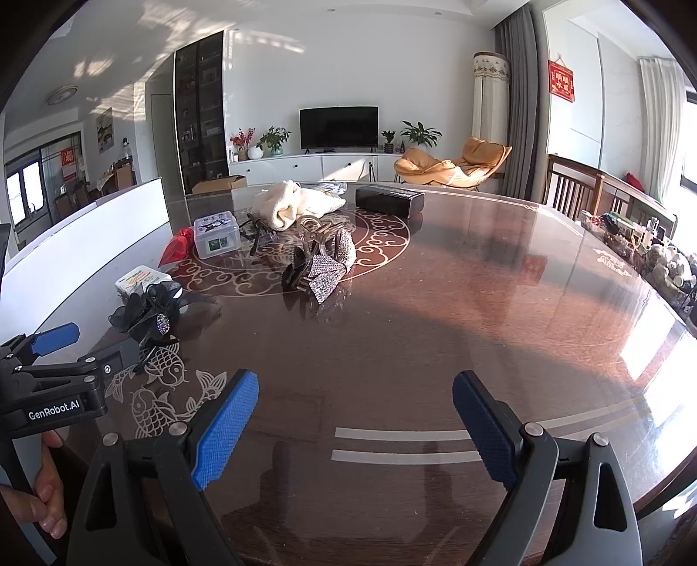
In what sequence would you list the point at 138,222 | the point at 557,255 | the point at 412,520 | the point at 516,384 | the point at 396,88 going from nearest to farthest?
the point at 412,520, the point at 516,384, the point at 557,255, the point at 138,222, the point at 396,88

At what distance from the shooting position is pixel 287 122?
8.641 ft

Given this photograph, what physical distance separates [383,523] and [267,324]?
166 millimetres

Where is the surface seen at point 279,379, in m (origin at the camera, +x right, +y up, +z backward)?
(-0.048, -0.052, -0.164)

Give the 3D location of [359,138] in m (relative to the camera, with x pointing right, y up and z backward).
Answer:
(0.060, 1.830, -2.670)

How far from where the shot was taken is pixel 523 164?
1.952 m

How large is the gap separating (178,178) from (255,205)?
455.7 cm

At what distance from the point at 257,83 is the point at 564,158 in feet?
11.158

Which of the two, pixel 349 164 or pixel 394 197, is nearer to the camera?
pixel 394 197

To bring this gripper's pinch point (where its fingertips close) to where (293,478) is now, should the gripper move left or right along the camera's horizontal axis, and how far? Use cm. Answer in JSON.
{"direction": "left", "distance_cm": 3.1}

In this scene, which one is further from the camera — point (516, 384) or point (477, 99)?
point (477, 99)

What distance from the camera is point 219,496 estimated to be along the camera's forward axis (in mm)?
97

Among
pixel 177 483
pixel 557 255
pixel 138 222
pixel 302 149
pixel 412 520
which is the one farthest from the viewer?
pixel 302 149

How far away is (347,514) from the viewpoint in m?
0.096

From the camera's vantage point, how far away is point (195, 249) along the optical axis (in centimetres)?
33.8

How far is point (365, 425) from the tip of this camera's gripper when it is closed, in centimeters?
3.5

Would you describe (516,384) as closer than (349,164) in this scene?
Yes

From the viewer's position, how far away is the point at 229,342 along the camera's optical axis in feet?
0.623

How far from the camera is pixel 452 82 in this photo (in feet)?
6.948

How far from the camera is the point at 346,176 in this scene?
9.138ft

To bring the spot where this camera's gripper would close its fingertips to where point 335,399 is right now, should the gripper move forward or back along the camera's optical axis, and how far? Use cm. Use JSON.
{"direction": "forward", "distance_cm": 2.4}

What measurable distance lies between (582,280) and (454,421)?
0.312 metres

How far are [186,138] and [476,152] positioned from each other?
3590 mm

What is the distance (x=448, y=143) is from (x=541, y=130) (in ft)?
3.758

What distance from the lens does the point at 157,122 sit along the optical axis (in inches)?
115.53

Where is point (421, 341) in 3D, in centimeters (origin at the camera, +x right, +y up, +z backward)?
(5.0, -3.1, -19.3)

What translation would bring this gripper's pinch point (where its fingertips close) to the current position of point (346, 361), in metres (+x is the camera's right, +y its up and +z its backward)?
(-0.006, -0.005, -0.050)
